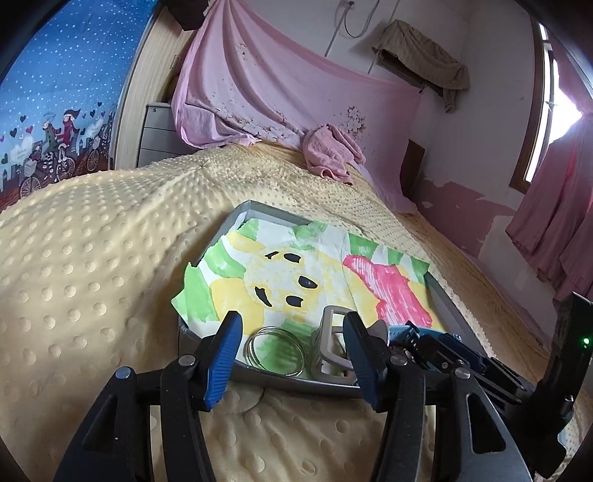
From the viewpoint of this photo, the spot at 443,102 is 1223 mm away.
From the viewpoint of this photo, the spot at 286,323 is 189 mm away.
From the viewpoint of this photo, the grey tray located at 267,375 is 110 mm away.
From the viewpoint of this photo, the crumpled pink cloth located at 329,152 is 1026 mm away.
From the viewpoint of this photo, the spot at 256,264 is 244 mm away.
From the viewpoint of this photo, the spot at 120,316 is 118 mm away.
